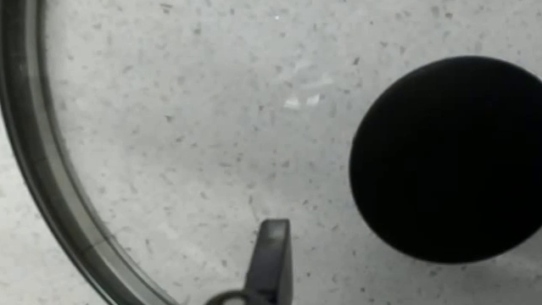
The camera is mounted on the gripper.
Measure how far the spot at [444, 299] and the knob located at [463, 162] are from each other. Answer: About 4.5 in, straight-line.
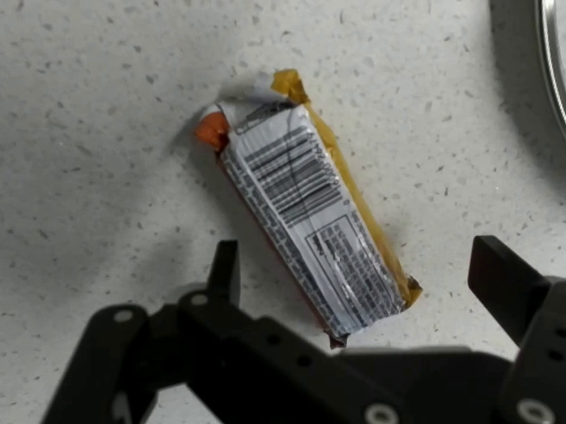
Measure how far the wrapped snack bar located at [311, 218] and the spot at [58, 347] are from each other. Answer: About 5.8 in, straight-line.
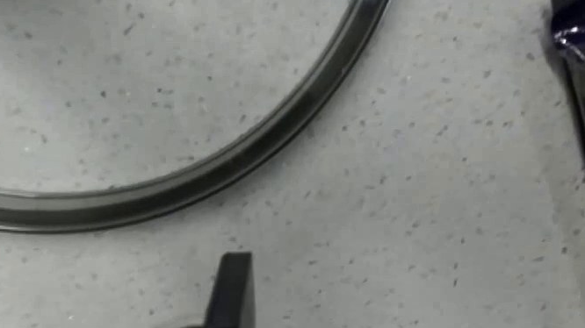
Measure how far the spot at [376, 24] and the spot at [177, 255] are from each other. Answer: About 5.0 in, straight-line.
